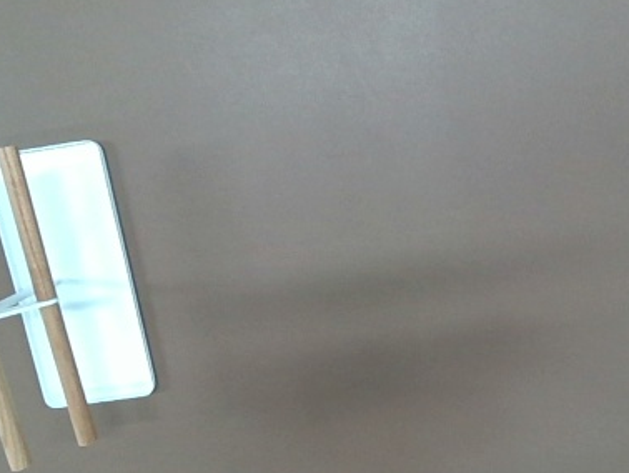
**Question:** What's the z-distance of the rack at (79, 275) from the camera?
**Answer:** Estimated at 60.4cm.

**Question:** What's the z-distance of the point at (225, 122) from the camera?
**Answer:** Estimated at 57.0cm.

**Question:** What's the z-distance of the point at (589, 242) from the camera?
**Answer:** Estimated at 55.5cm.

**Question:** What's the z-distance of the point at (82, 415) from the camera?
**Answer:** Estimated at 53.4cm.

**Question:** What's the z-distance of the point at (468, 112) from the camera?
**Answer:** Estimated at 54.7cm.

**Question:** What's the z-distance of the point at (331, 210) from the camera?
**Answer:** Estimated at 57.4cm.

